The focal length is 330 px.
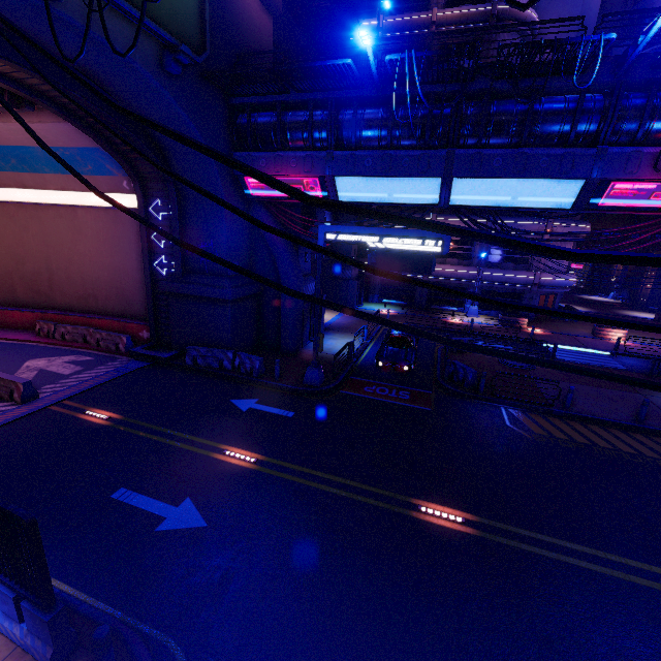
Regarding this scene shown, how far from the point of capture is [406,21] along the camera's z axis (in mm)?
30688

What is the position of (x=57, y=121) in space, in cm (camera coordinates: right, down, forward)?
(-1189, -910, 1438)

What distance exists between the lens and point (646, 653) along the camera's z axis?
612 cm

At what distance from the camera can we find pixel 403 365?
56.2 feet

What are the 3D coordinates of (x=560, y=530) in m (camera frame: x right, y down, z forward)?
(6.03, 5.24, 8.67)

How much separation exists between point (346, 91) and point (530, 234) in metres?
23.9

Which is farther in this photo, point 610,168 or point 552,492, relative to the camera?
point 610,168

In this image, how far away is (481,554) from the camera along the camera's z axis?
7875 millimetres

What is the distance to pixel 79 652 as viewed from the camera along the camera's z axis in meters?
5.48

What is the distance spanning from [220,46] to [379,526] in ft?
62.3

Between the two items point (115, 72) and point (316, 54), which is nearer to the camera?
point (115, 72)

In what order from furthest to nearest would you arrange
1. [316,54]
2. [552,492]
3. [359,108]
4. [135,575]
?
[316,54], [359,108], [552,492], [135,575]

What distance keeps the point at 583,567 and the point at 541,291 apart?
2928cm

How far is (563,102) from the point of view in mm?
11711

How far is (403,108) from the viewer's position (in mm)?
13336

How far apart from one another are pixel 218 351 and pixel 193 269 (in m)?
4.59

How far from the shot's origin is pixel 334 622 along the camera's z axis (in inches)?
248

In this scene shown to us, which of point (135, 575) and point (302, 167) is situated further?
point (302, 167)

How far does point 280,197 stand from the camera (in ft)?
54.4

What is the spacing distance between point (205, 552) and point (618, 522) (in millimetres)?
10843

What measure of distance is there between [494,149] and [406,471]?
12.1 metres

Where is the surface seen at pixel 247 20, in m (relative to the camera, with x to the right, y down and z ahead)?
(-3.90, -14.56, 15.51)

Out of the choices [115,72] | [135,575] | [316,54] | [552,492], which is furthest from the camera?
[316,54]
